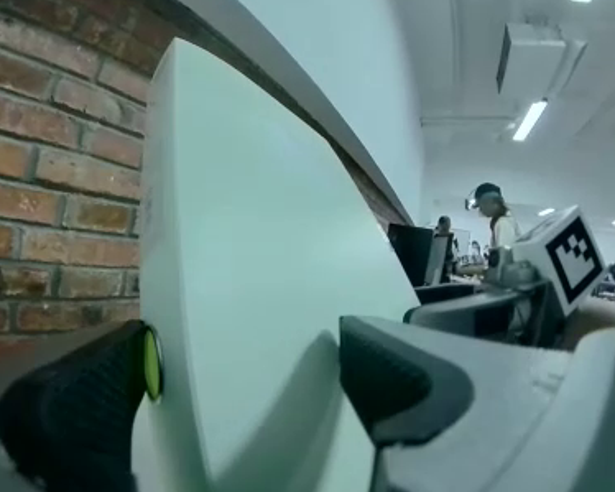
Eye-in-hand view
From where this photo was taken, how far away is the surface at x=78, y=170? Roughly 24.8cm
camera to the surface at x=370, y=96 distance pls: Roughly 90.2cm
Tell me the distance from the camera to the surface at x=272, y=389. Roughly 9.5cm
